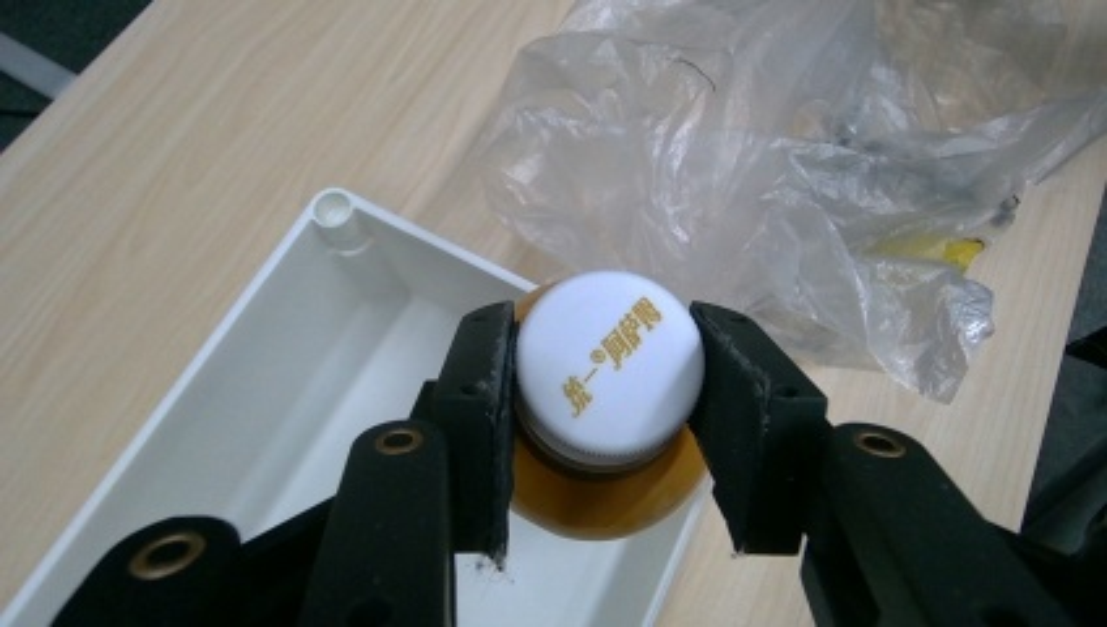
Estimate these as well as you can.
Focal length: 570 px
Measured across, the white cap located at 609,348 comes to 0.030 m.
From the viewpoint of this photo, the white cap located at 609,348 is 0.092 m away.
